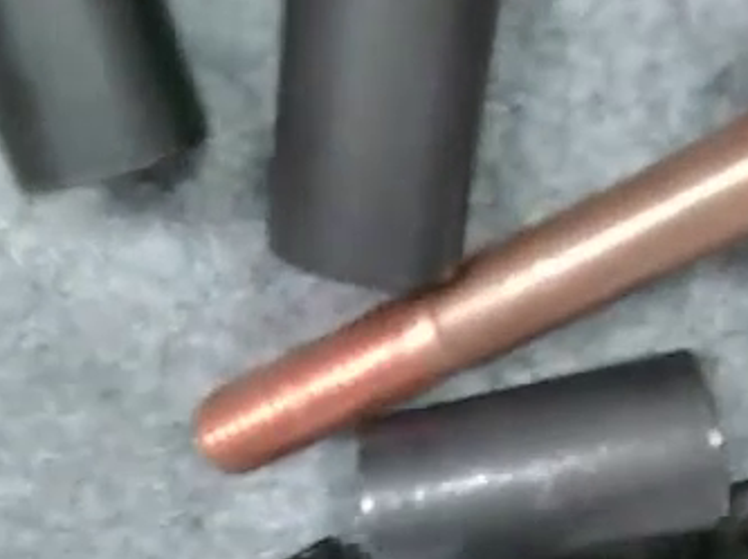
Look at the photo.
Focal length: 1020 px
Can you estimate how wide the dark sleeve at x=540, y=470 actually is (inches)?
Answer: 0.7 in
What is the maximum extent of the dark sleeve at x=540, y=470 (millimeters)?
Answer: 35 mm
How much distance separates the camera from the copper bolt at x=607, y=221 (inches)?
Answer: 3.5 in
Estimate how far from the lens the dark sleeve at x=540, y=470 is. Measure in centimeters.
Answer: 9.7 cm
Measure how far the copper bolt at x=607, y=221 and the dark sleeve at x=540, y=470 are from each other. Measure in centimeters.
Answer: 2.4 cm
